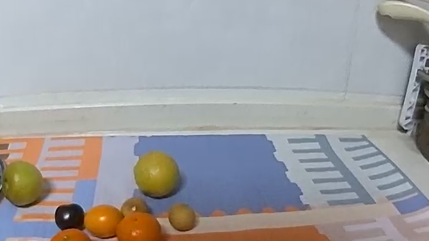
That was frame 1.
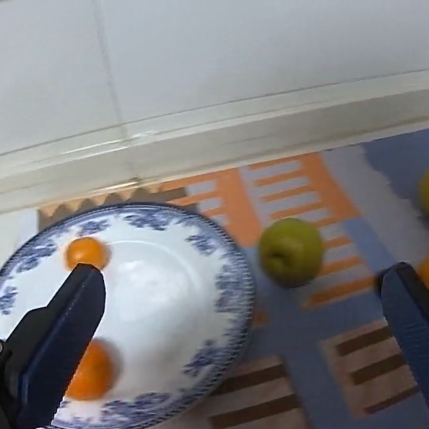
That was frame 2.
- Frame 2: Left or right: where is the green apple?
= right
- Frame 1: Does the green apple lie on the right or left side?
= left
